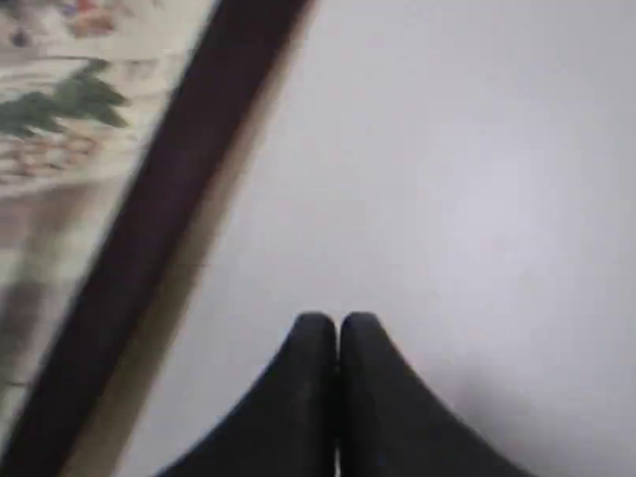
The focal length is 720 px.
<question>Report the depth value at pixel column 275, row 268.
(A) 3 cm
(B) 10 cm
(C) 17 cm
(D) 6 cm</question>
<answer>(C) 17 cm</answer>
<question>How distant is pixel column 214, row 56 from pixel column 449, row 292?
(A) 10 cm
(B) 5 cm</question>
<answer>(A) 10 cm</answer>
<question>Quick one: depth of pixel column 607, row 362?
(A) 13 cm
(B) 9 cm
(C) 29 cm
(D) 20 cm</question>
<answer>(A) 13 cm</answer>
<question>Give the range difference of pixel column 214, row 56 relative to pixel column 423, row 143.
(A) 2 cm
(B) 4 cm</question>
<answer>(B) 4 cm</answer>
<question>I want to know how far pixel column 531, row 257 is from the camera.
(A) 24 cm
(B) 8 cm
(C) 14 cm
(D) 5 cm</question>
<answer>(C) 14 cm</answer>
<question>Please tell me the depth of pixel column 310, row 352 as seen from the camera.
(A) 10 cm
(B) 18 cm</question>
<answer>(A) 10 cm</answer>
